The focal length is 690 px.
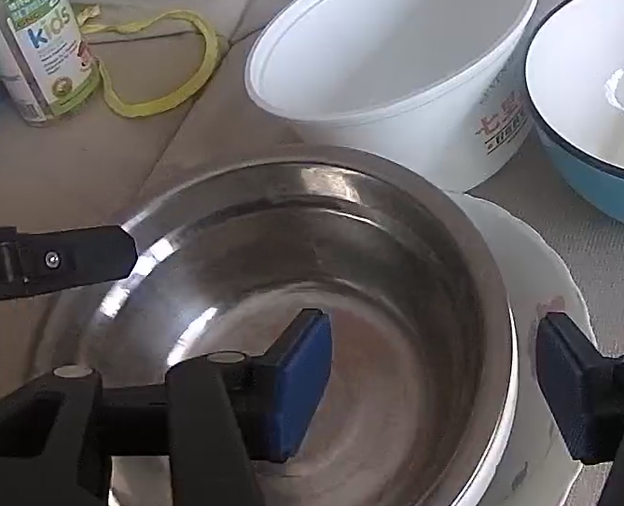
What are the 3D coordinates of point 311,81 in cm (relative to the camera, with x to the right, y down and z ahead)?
(-0.1, -8.9, 35.9)

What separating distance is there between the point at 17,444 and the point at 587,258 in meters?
0.26

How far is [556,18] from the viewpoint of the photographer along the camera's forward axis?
28.4 cm

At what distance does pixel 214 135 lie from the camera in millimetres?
467

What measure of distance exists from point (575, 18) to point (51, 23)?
401 mm

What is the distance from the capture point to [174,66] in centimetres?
56.7

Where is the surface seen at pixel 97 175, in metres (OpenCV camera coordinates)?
(-0.162, -0.054, 0.504)

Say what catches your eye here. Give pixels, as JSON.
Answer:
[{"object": "steel bowl", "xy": [397, 357]}]

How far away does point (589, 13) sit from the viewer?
0.29m

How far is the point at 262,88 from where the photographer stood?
1.073 ft

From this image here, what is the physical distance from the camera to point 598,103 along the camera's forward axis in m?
0.29

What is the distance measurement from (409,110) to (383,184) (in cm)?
7.1

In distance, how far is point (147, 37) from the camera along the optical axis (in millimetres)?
614

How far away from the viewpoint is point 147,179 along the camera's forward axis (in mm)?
490

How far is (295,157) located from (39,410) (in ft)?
0.52
